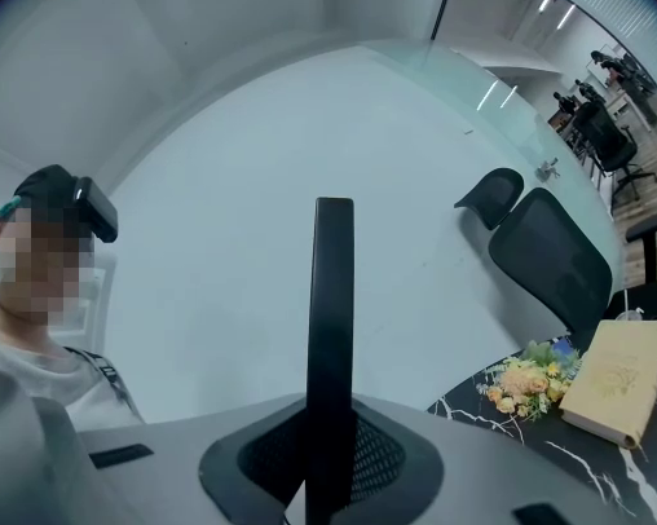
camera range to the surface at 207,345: 594 mm
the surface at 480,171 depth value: 756 mm
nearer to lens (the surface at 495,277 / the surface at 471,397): The surface at 471,397
